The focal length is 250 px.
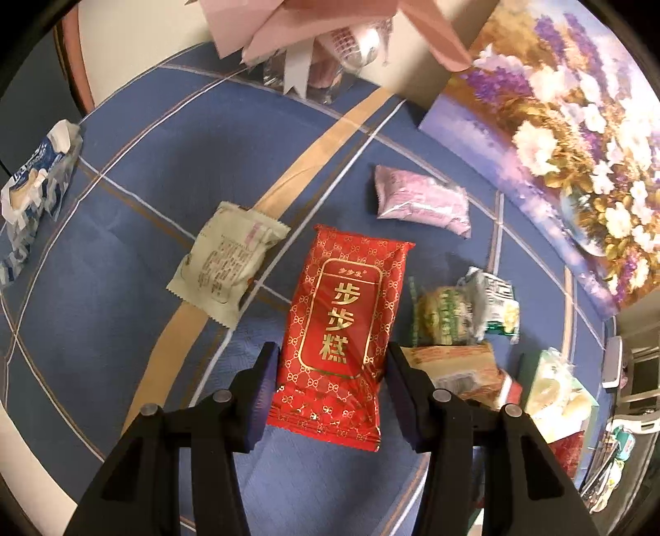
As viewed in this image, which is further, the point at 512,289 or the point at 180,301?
the point at 512,289

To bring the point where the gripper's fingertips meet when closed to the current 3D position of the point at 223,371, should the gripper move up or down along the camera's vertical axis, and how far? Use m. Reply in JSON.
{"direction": "down", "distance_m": 0.028}

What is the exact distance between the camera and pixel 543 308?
0.251 m

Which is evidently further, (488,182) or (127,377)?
(488,182)

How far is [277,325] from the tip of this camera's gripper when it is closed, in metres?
0.060

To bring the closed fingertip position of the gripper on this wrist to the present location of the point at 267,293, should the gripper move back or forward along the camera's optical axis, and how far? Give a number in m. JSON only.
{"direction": "forward", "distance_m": 0.053}

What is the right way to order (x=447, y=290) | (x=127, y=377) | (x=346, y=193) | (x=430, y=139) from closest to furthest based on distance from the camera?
(x=127, y=377) < (x=447, y=290) < (x=346, y=193) < (x=430, y=139)

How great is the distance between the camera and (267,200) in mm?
207

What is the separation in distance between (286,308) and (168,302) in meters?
0.092

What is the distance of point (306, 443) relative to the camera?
0.155m

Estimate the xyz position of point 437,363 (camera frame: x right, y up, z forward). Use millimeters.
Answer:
(80, -59, 168)

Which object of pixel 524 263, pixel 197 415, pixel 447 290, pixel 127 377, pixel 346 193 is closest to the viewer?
pixel 197 415

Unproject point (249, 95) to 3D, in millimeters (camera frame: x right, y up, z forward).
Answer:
(-102, 240, 249)

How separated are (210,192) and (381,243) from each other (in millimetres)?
159

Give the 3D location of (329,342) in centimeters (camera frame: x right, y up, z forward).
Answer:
(0.0, -2.7, 11.1)

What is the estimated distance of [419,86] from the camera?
0.971 ft

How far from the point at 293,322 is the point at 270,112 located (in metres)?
0.257

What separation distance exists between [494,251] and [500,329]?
0.349ft

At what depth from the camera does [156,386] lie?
142mm

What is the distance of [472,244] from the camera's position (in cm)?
24.6

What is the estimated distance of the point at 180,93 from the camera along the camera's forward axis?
0.762ft

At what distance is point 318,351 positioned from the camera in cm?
11.0

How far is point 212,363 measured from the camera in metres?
0.159

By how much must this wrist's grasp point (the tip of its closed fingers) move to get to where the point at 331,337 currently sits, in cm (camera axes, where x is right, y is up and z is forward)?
(0.1, 1.0, -1.8)

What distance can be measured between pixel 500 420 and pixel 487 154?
1.138 feet

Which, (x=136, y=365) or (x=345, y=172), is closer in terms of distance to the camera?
(x=136, y=365)

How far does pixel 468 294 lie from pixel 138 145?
37.9 centimetres
